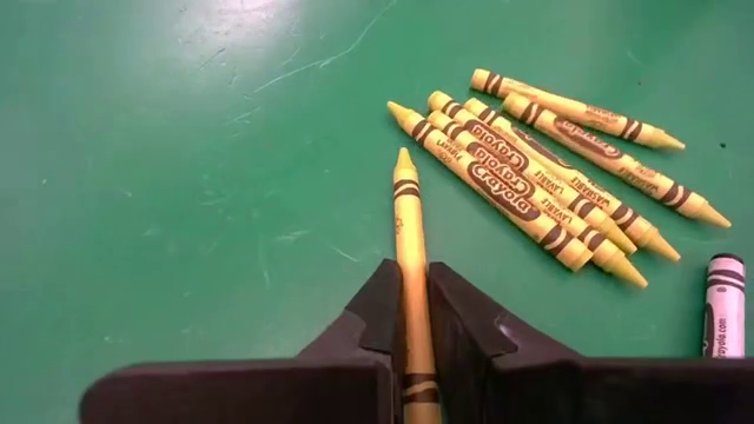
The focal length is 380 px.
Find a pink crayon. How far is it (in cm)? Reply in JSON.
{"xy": [726, 306], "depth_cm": 10.0}
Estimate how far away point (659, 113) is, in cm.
13.6
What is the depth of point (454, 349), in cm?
7.4
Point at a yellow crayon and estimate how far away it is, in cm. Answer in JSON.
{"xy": [490, 83], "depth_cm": 13.7}
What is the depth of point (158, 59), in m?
0.142
